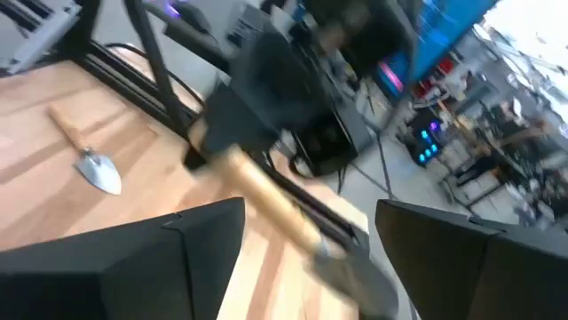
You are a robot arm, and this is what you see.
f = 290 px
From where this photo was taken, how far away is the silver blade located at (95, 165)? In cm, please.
42.9 centimeters
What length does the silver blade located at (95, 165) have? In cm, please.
7.1 centimeters
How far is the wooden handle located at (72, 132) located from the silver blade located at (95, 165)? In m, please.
0.066 meters
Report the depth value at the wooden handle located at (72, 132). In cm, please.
43.8 centimeters
